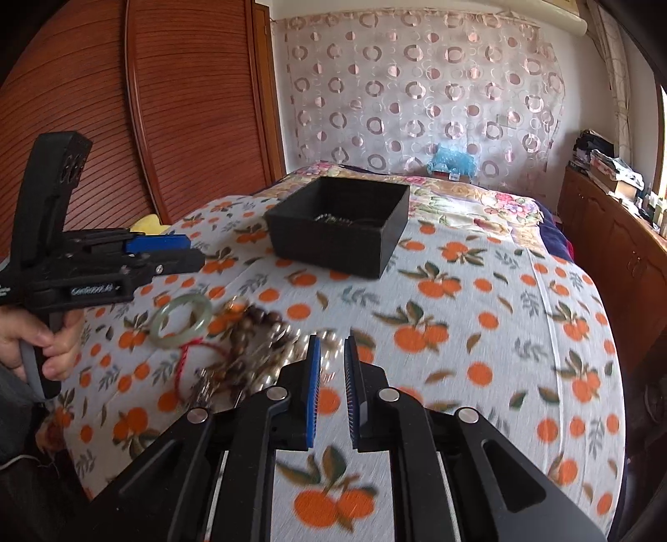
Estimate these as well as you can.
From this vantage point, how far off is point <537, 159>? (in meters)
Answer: 1.298
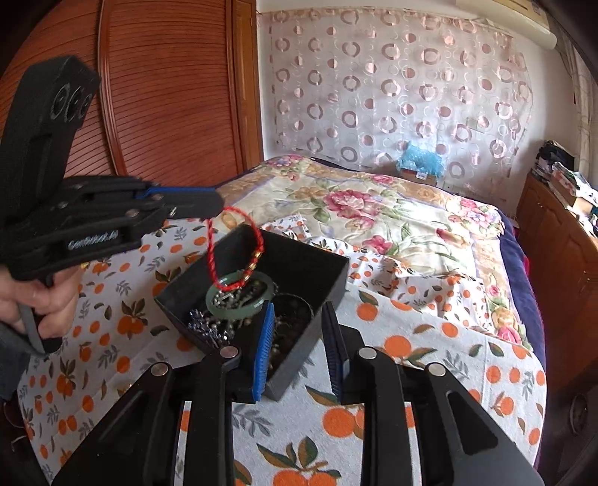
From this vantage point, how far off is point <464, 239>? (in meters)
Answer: 0.763
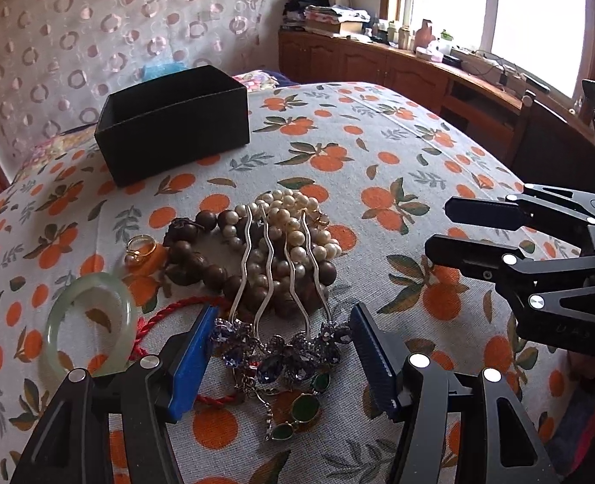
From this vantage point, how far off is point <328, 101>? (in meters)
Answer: 0.310
